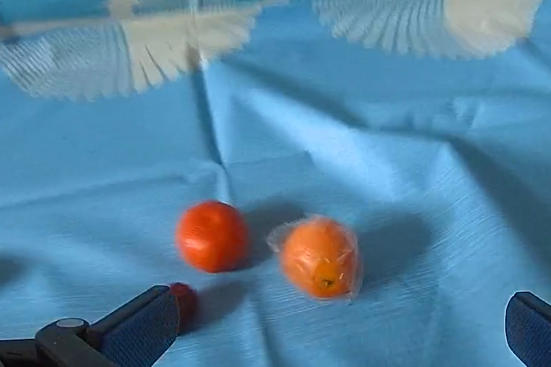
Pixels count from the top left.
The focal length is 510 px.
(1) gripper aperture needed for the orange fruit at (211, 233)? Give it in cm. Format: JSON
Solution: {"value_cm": 3.6}
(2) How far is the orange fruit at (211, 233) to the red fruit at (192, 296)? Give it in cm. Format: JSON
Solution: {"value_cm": 3.2}
